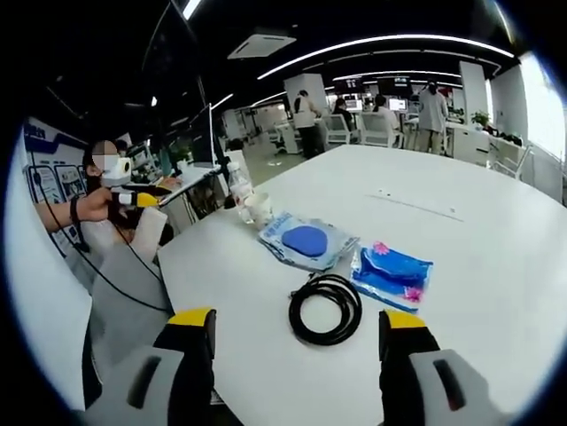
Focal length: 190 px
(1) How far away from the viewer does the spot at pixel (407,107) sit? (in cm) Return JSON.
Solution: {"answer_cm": 227.6}
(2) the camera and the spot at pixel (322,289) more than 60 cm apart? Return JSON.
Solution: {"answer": false}
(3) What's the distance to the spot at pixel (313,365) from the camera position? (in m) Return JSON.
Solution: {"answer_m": 0.193}
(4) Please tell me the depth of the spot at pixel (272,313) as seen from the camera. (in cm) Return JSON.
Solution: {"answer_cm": 27.7}
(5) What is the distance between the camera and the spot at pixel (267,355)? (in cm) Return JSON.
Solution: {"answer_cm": 21.6}
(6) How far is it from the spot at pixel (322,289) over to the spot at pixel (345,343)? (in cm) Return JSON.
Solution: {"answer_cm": 9.8}
